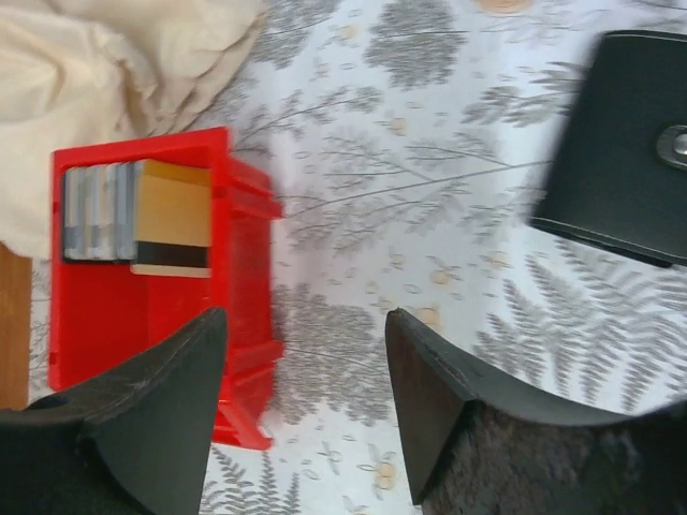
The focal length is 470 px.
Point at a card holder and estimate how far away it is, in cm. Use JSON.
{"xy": [656, 150], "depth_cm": 21.9}
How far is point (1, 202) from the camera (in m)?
0.324
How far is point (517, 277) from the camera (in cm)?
25.7
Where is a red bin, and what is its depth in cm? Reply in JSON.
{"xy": [118, 308], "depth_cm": 31.0}
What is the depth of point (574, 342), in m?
0.246
